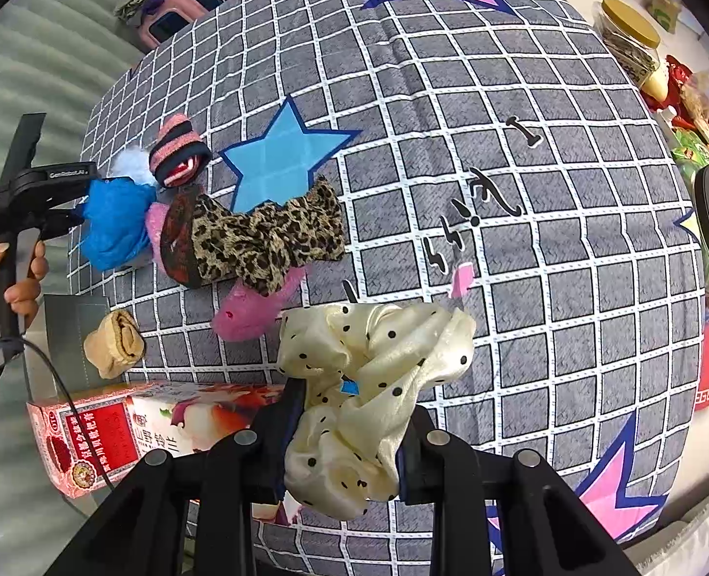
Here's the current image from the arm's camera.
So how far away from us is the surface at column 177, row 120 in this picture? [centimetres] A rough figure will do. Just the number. 22
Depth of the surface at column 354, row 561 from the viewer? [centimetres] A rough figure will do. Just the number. 19
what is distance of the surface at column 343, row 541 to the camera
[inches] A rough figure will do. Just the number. 8
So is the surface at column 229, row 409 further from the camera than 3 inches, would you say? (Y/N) Y
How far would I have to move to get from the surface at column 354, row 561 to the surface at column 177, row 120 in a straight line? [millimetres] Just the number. 442
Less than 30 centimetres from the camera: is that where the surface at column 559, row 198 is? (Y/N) Y
